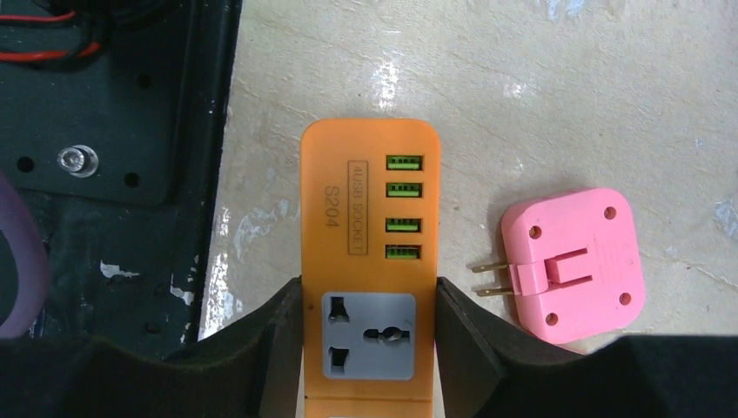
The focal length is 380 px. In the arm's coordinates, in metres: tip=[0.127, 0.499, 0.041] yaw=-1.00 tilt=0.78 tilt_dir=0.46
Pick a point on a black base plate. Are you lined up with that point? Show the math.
Black base plate: at (130, 131)
Where the gripper would land, going straight down: (371, 281)
Offset right in the picture: about -0.096 m
Offset up in the picture: about 0.059 m
Picture right, in the arm's axes = (cos(yaw), sin(yaw)) = (cos(-1.00), sin(-1.00)) = (0.540, -0.841)
Picture up, in the arm's axes = (-sin(yaw), cos(yaw)) = (0.841, 0.540)
Move = offset right * picture right + offset up * picture up = -0.096 * (0.540, -0.841) + 0.059 * (0.841, 0.540) = (-0.002, 0.113) m
New position = tip + move = (0.127, 0.499) + (-0.002, 0.113) = (0.125, 0.612) m
Length of the move = sqrt((-0.002)^2 + 0.113^2) = 0.113 m
Lined up (within 0.02 m)? 0.113 >= 0.02, so no
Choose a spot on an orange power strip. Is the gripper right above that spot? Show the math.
Orange power strip: at (370, 218)
Where the gripper would land, going straight down: (371, 281)
Offset right in the picture: about -0.003 m
Offset up in the picture: about 0.025 m
Picture right, in the arm's axes = (cos(yaw), sin(yaw)) = (cos(-1.00), sin(-1.00)) = (0.540, -0.841)
Picture up, in the arm's axes = (-sin(yaw), cos(yaw)) = (0.841, 0.540)
Move = offset right * picture right + offset up * picture up = -0.003 * (0.540, -0.841) + 0.025 * (0.841, 0.540) = (0.019, 0.016) m
New position = tip + move = (0.127, 0.499) + (0.019, 0.016) = (0.146, 0.515) m
Length of the move = sqrt(0.019^2 + 0.016^2) = 0.025 m
Lined up (within 0.02 m)? 0.025 >= 0.02, so no
